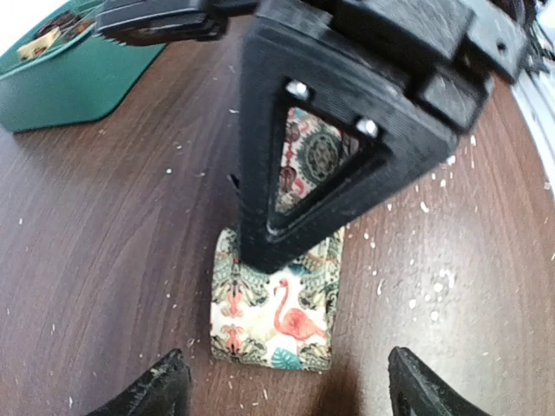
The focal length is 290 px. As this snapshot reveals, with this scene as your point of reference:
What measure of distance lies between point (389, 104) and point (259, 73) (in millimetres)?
34

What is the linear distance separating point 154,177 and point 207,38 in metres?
0.110

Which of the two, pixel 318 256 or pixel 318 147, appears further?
pixel 318 147

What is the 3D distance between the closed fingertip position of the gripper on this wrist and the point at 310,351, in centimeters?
1.2

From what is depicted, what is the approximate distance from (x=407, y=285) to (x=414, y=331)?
0.024 meters

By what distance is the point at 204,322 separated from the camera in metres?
0.134

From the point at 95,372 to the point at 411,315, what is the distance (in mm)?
169

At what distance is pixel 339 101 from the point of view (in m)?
0.069

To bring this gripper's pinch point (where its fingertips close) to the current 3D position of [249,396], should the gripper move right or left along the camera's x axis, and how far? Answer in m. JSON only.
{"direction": "left", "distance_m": 0.017}

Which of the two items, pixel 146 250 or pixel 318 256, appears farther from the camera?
pixel 146 250

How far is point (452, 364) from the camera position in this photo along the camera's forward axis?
0.367 ft

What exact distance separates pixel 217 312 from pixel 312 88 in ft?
0.279

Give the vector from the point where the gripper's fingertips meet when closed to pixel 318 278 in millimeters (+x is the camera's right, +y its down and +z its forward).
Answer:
(11, -29, 13)

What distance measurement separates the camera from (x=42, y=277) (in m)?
0.151

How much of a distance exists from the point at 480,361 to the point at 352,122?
130 mm

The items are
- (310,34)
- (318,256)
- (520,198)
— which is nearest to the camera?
(310,34)

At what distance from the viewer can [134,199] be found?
17.5 centimetres

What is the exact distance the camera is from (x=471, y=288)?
0.424 ft

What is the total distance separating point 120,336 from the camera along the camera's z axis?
13.1 cm

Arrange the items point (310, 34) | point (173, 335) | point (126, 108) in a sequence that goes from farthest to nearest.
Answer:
point (126, 108), point (173, 335), point (310, 34)

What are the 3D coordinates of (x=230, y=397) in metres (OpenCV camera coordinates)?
(-0.025, 0.083, 0.115)

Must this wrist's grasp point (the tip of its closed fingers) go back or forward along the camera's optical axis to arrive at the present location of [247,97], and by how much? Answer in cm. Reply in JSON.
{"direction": "back", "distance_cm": 1.9}

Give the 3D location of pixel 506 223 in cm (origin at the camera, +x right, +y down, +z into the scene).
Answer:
(13.6, 0.4, 14.5)

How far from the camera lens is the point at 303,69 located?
0.066 meters

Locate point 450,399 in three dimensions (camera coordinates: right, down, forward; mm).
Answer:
(43, 47, 57)

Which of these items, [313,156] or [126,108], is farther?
[126,108]

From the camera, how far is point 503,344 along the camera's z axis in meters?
0.112
